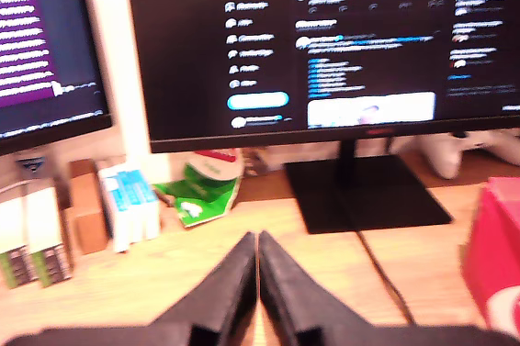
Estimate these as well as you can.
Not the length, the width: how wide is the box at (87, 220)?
1.3 in

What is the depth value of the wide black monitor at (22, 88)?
18.2 in

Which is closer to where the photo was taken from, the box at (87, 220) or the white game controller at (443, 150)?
the box

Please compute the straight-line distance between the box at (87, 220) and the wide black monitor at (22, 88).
6.5 in

